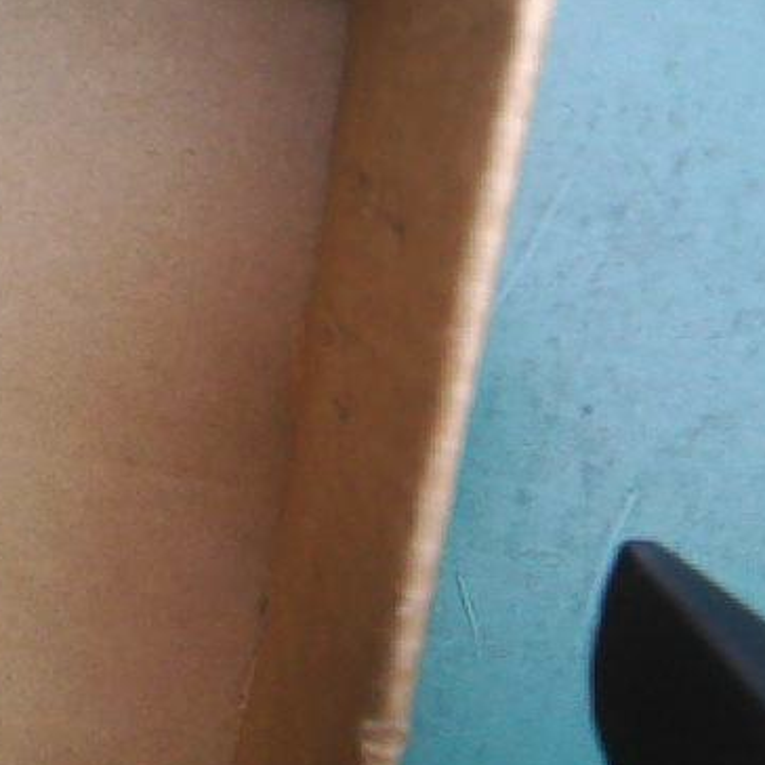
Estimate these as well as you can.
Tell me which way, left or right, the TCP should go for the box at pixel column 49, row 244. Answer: The lateral correction needed for the box at pixel column 49, row 244 is to the left.
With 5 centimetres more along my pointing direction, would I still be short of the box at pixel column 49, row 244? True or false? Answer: True.
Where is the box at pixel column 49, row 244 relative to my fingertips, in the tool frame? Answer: In the end effector's own frame, reaching the box at pixel column 49, row 244 takes a move of 4.1 centimetres left, 2.3 centimetres up and 7.8 centimetres forward.
